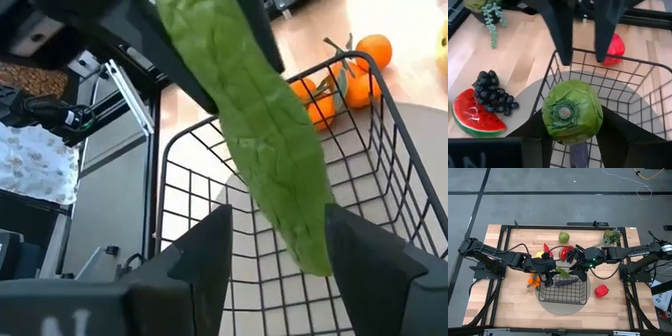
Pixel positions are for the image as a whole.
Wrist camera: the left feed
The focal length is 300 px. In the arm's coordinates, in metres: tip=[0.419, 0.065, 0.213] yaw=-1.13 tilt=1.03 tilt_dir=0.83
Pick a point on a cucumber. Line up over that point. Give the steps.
Cucumber: at (266, 140)
Going straight down, the gripper lands at: (323, 248)
Gap right in the image: about -0.002 m
Gap up in the image: about 0.033 m
Image right, in the arm's axes = (cos(yaw), sin(yaw)) = (cos(-1.13), sin(-1.13)) = (0.427, -0.904)
Image up, in the arm's axes = (-sin(yaw), cos(yaw)) = (0.904, 0.427)
Move = gap right * image right + gap up * image up = -0.002 * (0.427, -0.904) + 0.033 * (0.904, 0.427) = (0.029, 0.016) m
Goal = tip + move = (0.419, 0.065) + (0.029, 0.016) = (0.448, 0.081) m
Length of the move = sqrt(0.029^2 + 0.016^2) = 0.033 m
Lined up before the move (within 0.02 m)? 0.033 >= 0.02, so no
